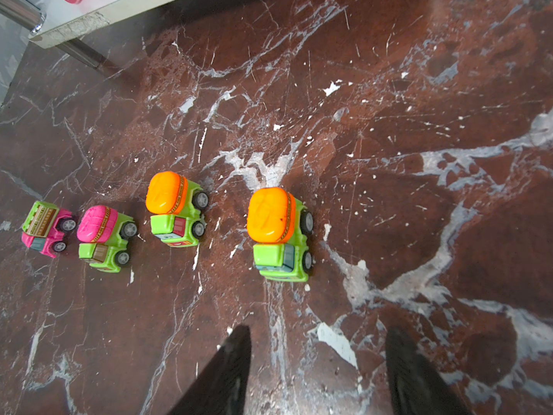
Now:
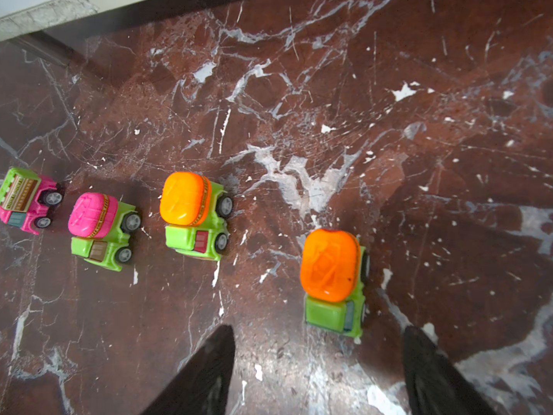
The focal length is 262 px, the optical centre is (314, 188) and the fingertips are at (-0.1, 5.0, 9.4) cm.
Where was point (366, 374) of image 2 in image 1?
[315, 315]
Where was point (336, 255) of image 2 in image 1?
[270, 203]
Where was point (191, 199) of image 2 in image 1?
[170, 190]
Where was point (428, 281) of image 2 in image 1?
[358, 226]
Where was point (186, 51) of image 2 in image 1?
[174, 92]
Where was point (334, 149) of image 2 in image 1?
[283, 141]
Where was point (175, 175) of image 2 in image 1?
[158, 174]
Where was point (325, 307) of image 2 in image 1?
[264, 247]
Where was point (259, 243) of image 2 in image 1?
[229, 226]
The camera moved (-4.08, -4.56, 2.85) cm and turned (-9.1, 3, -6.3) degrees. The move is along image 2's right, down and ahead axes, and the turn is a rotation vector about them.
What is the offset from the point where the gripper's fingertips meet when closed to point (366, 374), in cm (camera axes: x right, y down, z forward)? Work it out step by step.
In image 1: (315, 315)
Lens distortion: small
With the camera's turn undone = (315, 315) rotated by (9.1, -3, 6.3) degrees = (291, 266)
Disparity in y = 266 − 374 = -108 px
Pixels from centre = 266 − 188 = 78 px
Depth = (focal length × move down − pixels from centre × move ahead) / disparity = (262 × (-4.56) − 78 × 2.85) / (-108) = (-1194.72 − 222.3) / (-108) = -1417.02 / (-108) = 13.1 cm
Right of the camera ≈ 2.6 cm
Down from the camera ≈ 8.7 cm
From the fingertips = (right, down, depth) − fingertips = (2.6, 8.7, 13.1) − (-0.1, 5.0, 9.4) = (2.7, 3.7, 3.7) cm
If I closed now, would that point be between the fingertips? no
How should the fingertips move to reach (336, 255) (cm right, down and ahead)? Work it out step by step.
In image 1: (270, 203)
Lens distortion: small
With the camera's turn undone = (270, 203) rotated by (9.1, -3, 6.3) degrees = (256, 156)
Disparity in y = 156 − 255 = -99 px
Pixels from centre = 156 − 188 = -32 px
Depth = (focal length × move down − pixels from centre × move ahead) / disparity = (262 × (-4.56) − (-32) × 2.85) / (-99) = (-1194.72 − (-91.2)) / (-99) = -1103.52 / (-99) = 11.1 cm
Right of the camera = (x − centre x) × depth / focal length = (336 − 314) × 11.1 / 262 = 0.9 cm
Down from the camera = (y − centre y) × depth / focal length = (255 − 188) × 11.1 / 262 = 2.8 cm
From the fingertips = (right, down, depth) − fingertips = (0.9, 2.8, 11.1) − (-0.1, 5.0, 9.4) = (1.0, -2.2, 1.7) cm
If I closed now, would that point be between the fingertips? no
